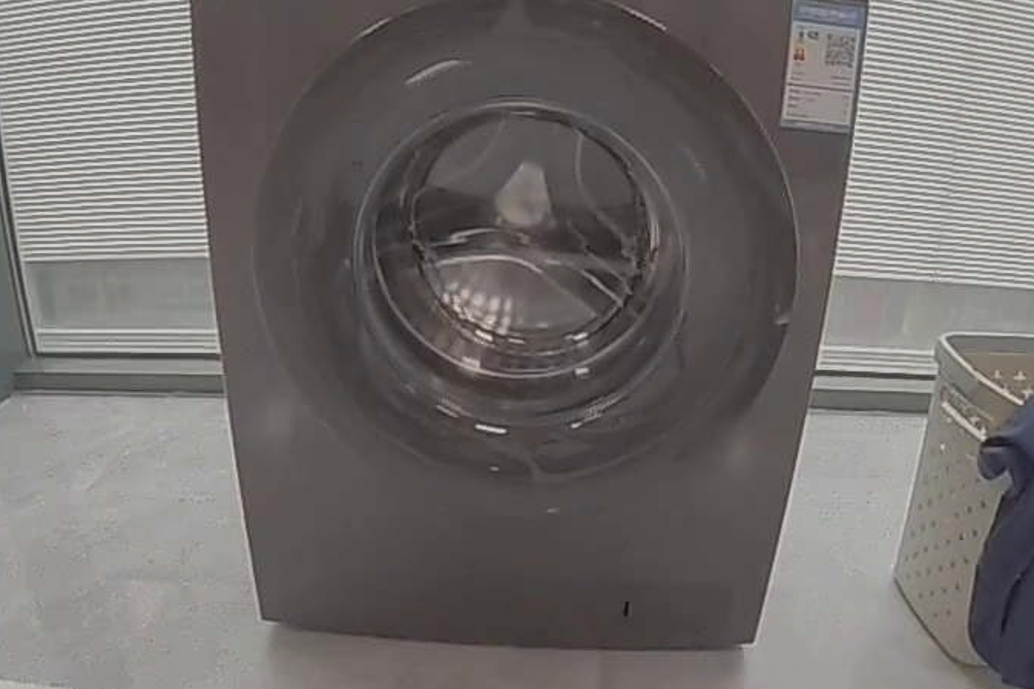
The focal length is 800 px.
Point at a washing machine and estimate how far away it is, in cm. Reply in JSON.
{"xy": [523, 94], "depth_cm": 64.4}
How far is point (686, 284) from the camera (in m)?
0.71
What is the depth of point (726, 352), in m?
0.74
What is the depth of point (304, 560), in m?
0.87
